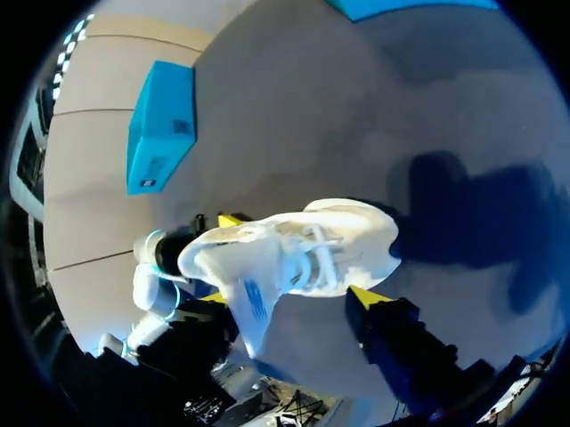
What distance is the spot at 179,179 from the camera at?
44.5 centimeters.
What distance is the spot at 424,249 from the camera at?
16.8 centimeters.
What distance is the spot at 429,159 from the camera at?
15.1 centimeters.
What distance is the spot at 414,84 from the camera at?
13.7 centimeters.
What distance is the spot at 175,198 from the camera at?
47.7 centimeters.
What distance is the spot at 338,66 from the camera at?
17.9 centimeters.
